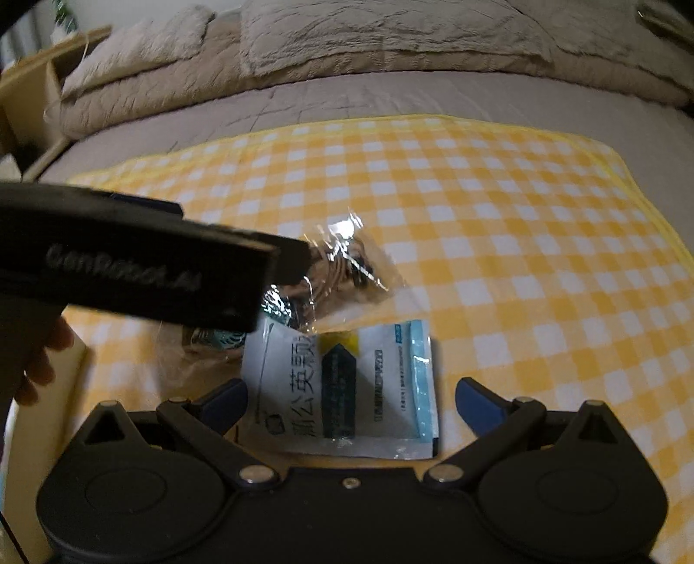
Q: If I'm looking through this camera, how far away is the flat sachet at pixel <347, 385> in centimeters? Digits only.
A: 14.2
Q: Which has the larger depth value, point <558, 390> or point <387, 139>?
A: point <387, 139>
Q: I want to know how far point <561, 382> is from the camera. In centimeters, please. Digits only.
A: 14.4
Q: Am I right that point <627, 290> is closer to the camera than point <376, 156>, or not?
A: Yes.
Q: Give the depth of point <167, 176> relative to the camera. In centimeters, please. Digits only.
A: 31.4
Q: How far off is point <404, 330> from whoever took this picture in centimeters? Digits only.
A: 15.4
